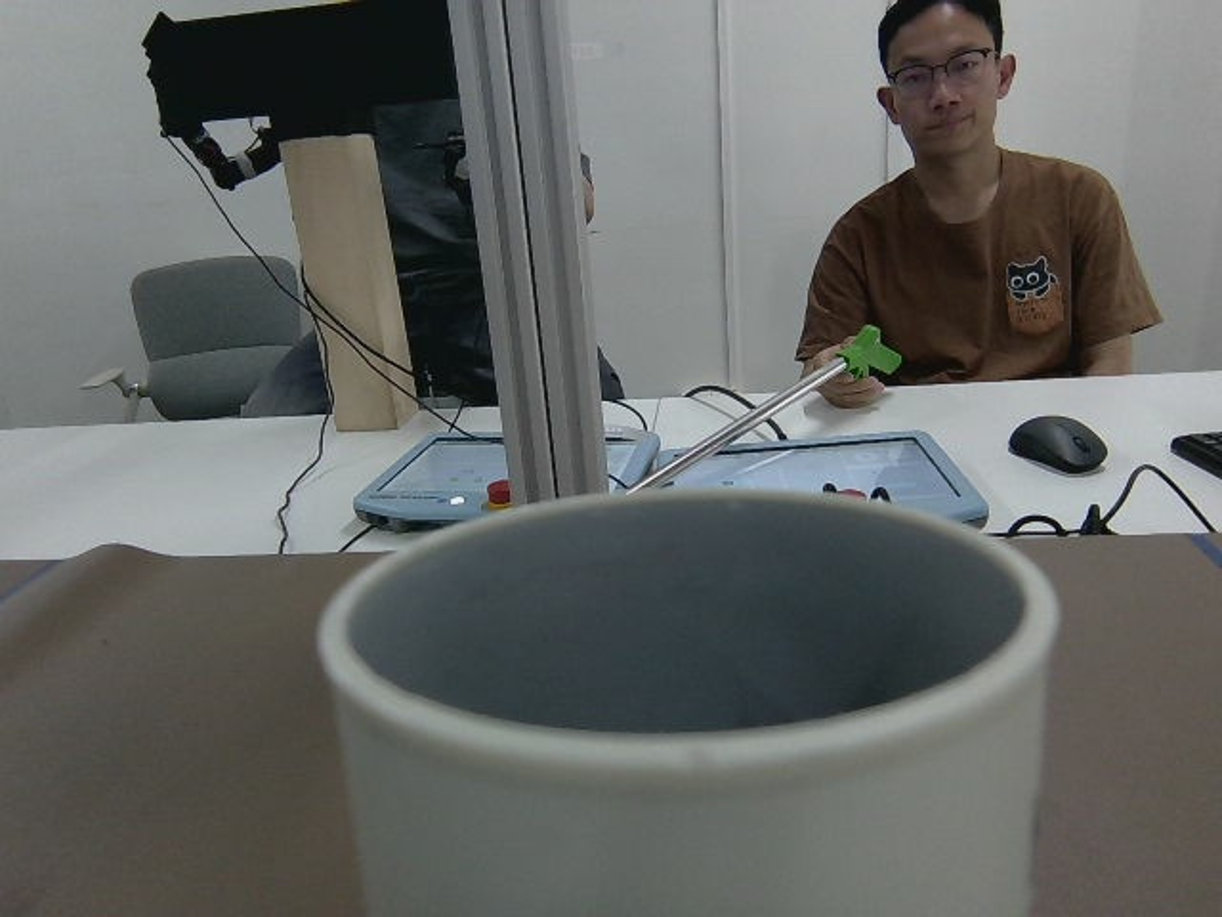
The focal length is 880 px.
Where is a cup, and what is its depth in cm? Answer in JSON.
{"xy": [663, 702], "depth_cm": 14.4}
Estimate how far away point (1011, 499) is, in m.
0.870
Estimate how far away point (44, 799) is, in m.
0.412
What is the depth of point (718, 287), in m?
2.431
